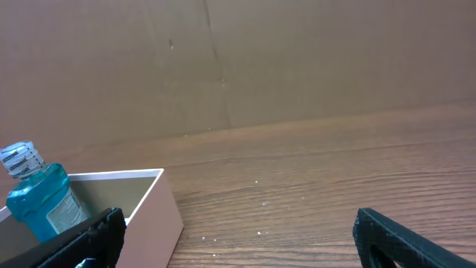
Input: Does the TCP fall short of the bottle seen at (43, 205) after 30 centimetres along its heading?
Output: no
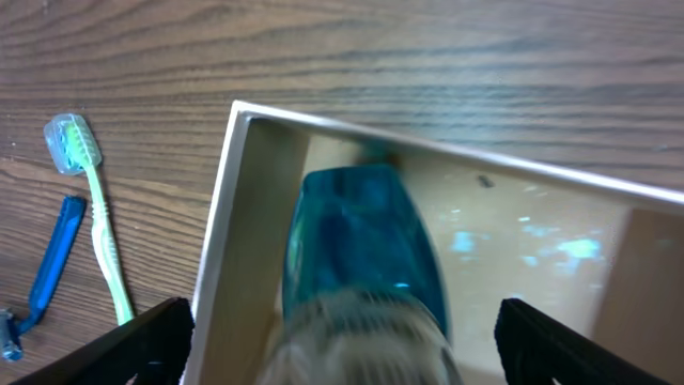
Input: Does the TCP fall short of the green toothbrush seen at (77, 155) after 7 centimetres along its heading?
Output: yes
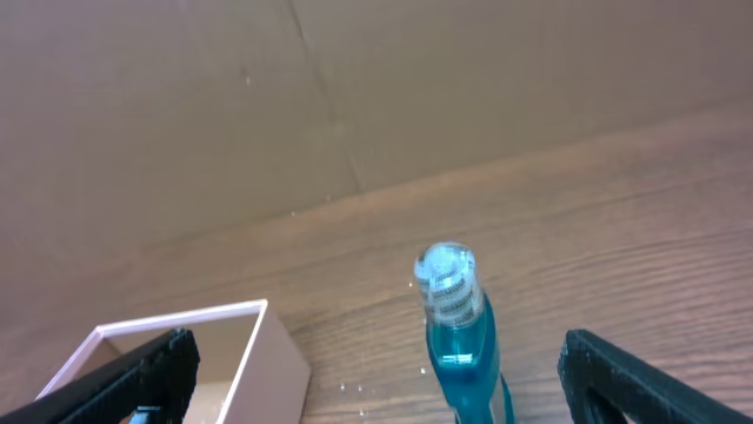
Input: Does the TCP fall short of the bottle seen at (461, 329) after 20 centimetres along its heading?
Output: no
